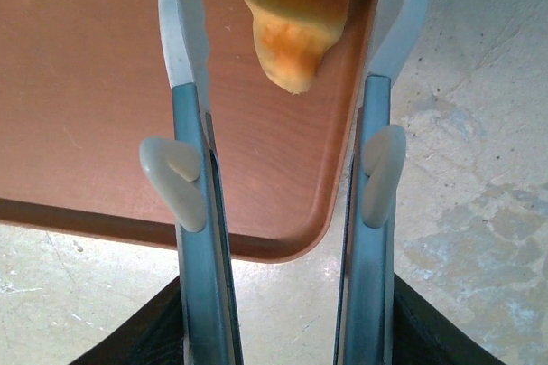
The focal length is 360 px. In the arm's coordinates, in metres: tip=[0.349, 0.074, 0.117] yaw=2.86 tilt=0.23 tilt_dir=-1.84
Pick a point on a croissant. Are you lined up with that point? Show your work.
Croissant: pixel (301, 16)
Where the gripper would land: (287, 177)
Offset right in the picture ≈ 0.007 m
Offset up in the picture ≈ 0.079 m
Picture right, in the arm's axes = (cos(yaw), sin(yaw)) = (cos(2.86), sin(2.86)) = (-0.961, 0.278)
Picture up, in the arm's axes = (-sin(yaw), cos(yaw)) = (-0.278, -0.961)
Move = offset right × picture right + offset up × picture up = 0.007 × (-0.961, 0.278) + 0.079 × (-0.278, -0.961) = (-0.029, -0.074) m
New position = tip + move = (0.349, 0.074) + (-0.029, -0.074) = (0.320, 0.000) m
Length of the move = √((-0.029)² + (-0.074)²) = 0.079 m
Lined up (within 0.02 m)? 0.079 ≥ 0.02, so no
